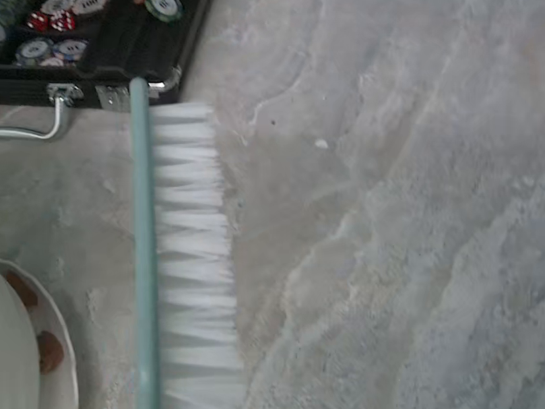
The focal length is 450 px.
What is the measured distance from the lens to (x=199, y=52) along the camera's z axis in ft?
1.305

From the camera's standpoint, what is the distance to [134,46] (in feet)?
1.209

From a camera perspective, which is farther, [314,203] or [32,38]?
[32,38]

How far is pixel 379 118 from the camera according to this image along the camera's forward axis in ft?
1.180

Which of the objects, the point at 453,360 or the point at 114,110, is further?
the point at 114,110

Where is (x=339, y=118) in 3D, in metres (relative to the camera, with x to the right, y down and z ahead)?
(0.043, -0.059, 0.360)

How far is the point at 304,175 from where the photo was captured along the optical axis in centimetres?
33.1

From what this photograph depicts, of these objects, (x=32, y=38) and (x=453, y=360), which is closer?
(x=453, y=360)

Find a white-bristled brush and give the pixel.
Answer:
(195, 265)

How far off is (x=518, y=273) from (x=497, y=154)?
0.080 m

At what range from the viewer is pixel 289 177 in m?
0.330

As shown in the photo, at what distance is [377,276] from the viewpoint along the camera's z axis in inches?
11.53

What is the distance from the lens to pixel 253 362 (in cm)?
26.2

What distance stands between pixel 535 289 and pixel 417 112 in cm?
12.9

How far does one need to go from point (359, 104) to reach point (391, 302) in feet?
0.477

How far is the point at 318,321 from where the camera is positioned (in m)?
0.277

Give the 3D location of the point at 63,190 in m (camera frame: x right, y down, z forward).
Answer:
(-0.157, -0.010, 0.317)

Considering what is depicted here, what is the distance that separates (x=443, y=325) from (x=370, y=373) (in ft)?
0.158
